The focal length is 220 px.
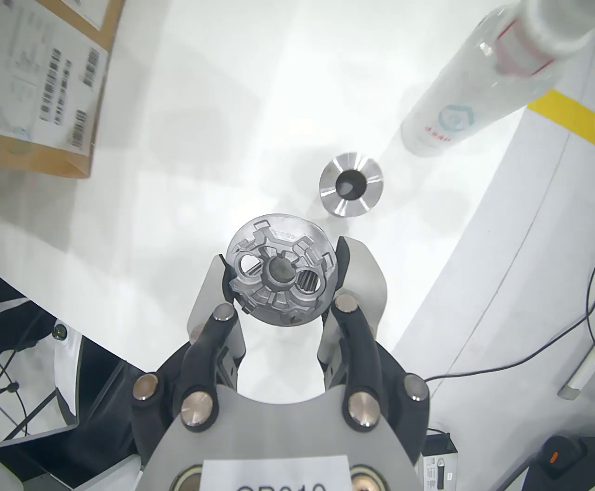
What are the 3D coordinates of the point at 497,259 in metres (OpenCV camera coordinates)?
(0.647, 0.038, 0.690)

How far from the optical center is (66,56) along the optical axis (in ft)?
0.520

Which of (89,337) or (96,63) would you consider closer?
(96,63)

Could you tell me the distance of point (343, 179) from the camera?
0.141m

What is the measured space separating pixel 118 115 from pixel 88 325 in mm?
242

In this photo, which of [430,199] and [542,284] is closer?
[430,199]

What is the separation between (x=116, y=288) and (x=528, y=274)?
3.446 feet

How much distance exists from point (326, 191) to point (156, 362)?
26.6cm

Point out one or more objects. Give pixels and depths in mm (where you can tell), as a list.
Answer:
- small metal cone ring (350,190)
- white tube (466,102): 98 mm

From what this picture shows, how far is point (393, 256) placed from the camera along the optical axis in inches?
7.50

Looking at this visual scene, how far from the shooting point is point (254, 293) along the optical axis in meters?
0.113

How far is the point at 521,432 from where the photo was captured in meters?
0.779

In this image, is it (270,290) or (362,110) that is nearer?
(270,290)

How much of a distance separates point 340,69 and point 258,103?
0.238 feet

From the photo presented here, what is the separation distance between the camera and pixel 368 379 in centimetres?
6.4

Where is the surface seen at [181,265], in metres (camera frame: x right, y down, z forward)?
(-0.114, 0.019, 0.225)

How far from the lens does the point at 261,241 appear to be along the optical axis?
11.2 centimetres

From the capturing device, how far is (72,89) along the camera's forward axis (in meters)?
0.175
